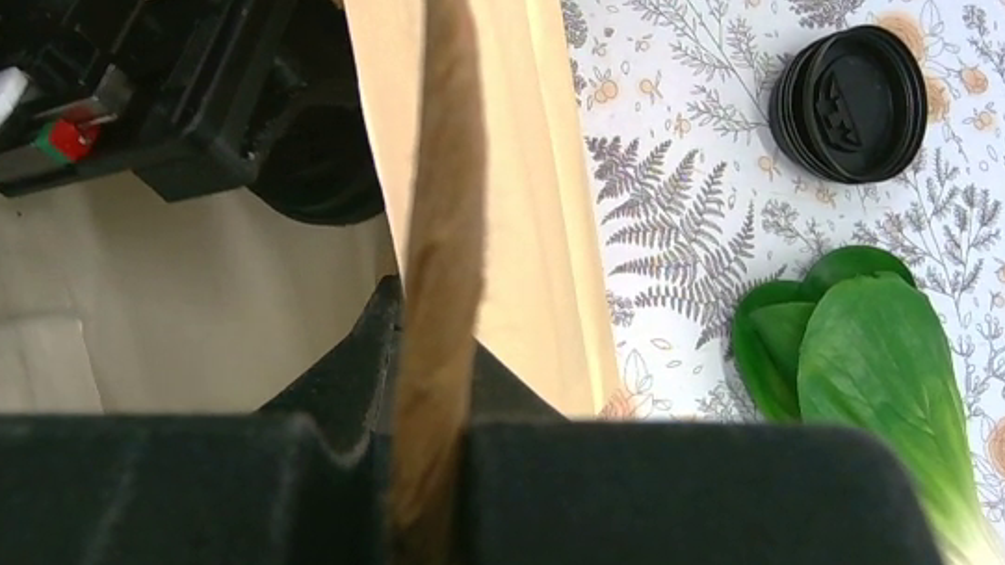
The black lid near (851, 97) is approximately 9.6 cm in width.
